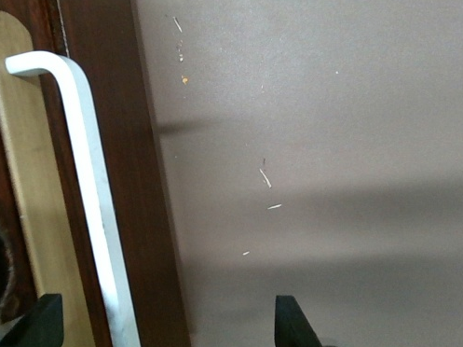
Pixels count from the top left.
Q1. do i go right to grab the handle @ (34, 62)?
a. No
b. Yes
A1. a

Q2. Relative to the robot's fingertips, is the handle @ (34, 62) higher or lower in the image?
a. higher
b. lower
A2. a

